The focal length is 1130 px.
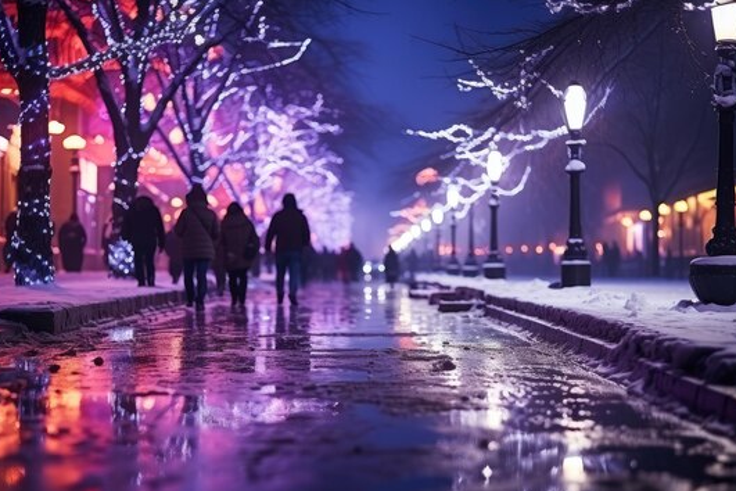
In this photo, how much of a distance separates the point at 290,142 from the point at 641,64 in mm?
25763

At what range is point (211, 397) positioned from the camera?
7757 millimetres

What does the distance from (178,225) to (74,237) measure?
59.9ft

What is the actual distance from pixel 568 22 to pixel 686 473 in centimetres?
1195

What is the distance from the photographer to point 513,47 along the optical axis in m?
15.7

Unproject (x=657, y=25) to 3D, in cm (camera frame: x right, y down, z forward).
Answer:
(471, -357, 1850)

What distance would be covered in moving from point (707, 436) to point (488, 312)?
14054 millimetres

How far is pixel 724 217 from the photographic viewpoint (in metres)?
14.3

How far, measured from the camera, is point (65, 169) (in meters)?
43.8

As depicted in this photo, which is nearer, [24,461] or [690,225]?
[24,461]

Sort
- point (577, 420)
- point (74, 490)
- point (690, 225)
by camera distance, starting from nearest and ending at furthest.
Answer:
1. point (74, 490)
2. point (577, 420)
3. point (690, 225)

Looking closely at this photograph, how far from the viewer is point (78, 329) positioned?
46.9 ft

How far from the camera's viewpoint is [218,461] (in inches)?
210

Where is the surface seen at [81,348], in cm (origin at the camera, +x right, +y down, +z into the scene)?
(-301, 108, 1179)

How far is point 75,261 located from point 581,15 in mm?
25516

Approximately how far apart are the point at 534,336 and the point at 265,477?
990 cm

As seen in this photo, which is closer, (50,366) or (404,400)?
(404,400)

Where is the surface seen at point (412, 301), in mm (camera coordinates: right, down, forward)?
(1080, 1368, 27561)

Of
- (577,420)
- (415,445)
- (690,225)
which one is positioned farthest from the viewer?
(690,225)

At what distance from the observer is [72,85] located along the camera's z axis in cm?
4123

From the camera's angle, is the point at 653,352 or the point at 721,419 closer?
the point at 721,419

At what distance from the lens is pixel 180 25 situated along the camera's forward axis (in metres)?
23.5

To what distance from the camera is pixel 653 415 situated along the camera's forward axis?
7112 millimetres
